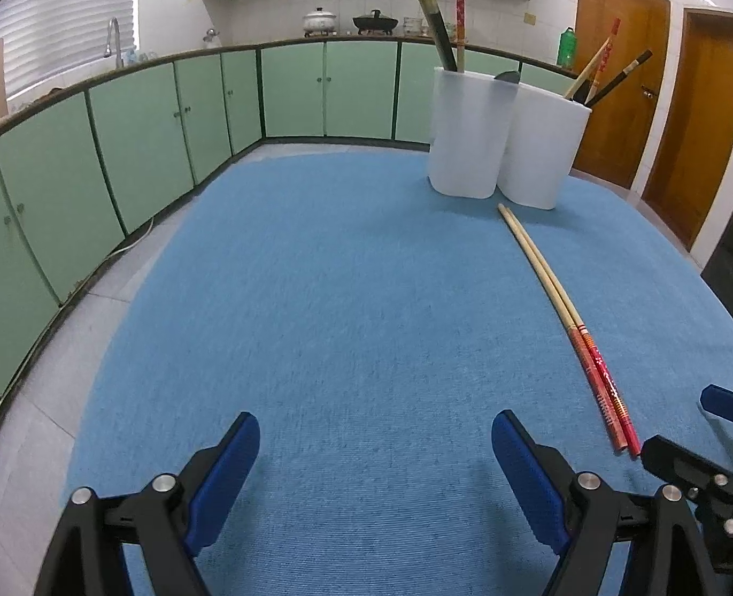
> Give me the range from the camera to the spot at pixel (407,351). Tell me briefly.
16.2 cm or so.
> Which is the more distant of the spot at pixel (205,326) and the spot at pixel (363,90)? Tell me briefly.
Looks like the spot at pixel (363,90).
> Could you estimate how far the spot at pixel (425,50) is from the camera? Tell me briefly.
151.4 cm, roughly.
> Under 200 cm from the camera, the spot at pixel (141,228)? Yes or no?
Yes
